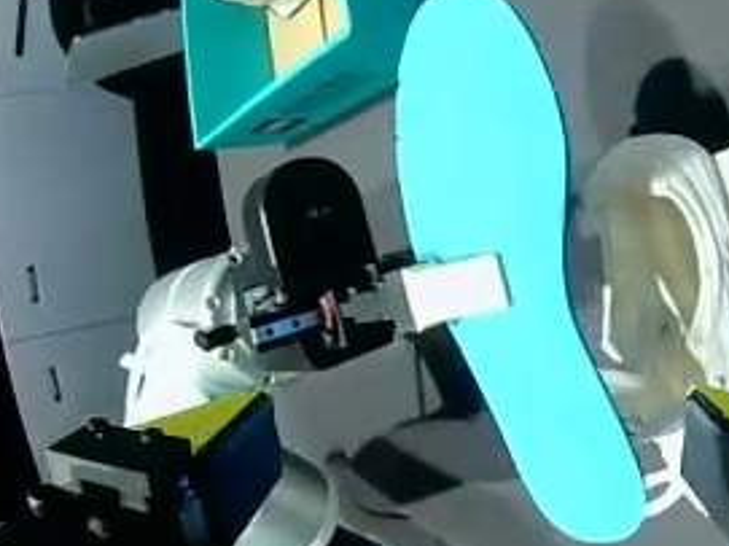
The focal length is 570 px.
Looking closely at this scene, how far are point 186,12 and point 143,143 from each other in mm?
2052

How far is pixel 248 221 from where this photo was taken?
12.19 inches

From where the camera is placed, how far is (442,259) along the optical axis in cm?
25.0

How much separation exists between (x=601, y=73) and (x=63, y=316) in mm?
2452

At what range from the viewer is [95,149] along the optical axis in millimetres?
2424

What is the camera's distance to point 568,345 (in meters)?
0.213

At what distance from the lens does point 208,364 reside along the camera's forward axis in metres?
0.395

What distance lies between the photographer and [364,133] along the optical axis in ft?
2.136

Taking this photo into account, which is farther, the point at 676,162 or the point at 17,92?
the point at 17,92

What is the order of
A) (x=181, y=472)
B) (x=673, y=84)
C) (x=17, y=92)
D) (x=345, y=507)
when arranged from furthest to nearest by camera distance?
(x=17, y=92) > (x=345, y=507) > (x=673, y=84) > (x=181, y=472)

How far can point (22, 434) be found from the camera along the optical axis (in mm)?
2124

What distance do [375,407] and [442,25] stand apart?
23.53 inches

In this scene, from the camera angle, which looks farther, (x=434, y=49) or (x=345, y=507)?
(x=345, y=507)

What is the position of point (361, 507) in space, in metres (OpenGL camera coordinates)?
(-0.018, -0.372, -0.857)

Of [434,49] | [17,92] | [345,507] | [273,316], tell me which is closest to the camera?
[434,49]

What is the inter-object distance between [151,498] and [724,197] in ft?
1.131

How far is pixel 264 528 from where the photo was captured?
412mm

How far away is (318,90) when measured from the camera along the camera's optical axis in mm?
554

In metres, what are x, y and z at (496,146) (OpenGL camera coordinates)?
(0.052, 0.050, -0.219)

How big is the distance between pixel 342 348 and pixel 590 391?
13.1 cm

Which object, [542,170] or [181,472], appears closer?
[181,472]

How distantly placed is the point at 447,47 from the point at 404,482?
0.638m

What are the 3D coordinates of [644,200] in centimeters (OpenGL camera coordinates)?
(17.7, 4.4, -33.0)
